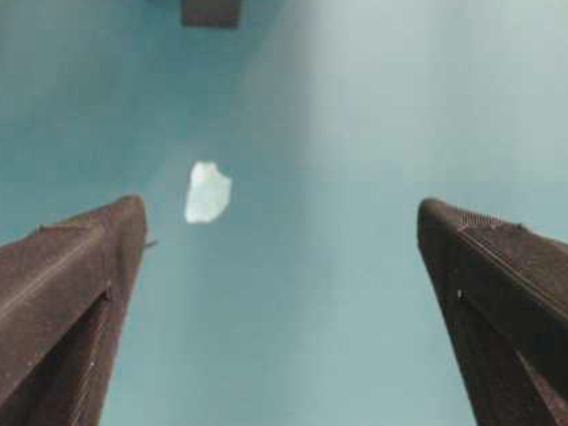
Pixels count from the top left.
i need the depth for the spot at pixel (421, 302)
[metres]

0.256 metres.

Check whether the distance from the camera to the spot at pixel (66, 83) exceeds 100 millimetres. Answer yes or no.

Yes.

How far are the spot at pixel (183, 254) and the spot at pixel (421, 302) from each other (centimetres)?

7.2 centimetres.

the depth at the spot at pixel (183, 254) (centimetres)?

25.2 centimetres.

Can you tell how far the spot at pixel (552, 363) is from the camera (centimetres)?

10.4 centimetres.

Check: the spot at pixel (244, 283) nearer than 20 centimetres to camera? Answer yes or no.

No.

